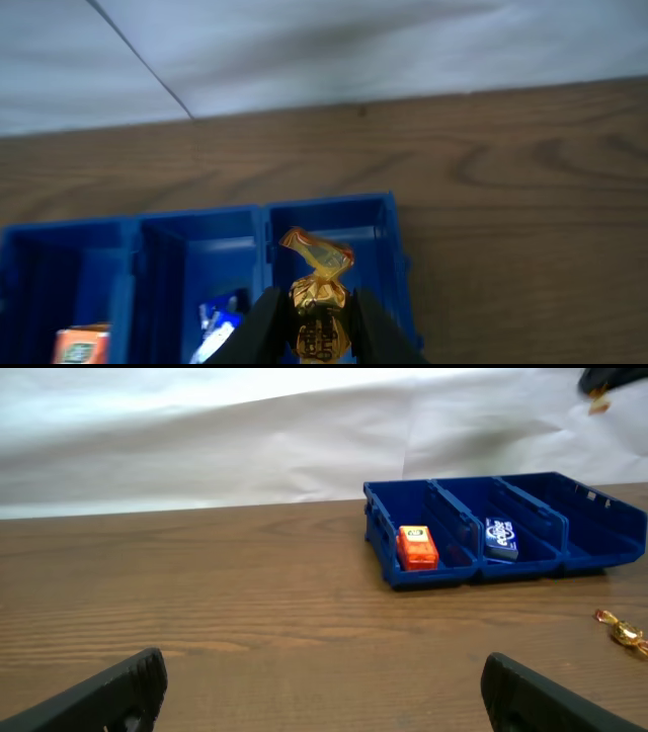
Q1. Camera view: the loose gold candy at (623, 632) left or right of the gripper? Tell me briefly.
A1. I'd say right.

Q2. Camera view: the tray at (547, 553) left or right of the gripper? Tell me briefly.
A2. I'd say right.

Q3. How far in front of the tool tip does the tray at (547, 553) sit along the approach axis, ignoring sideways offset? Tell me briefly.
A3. That'd be 28.5 cm.

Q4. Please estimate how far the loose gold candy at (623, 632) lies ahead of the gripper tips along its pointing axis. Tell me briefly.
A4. The loose gold candy at (623, 632): 19.0 cm.

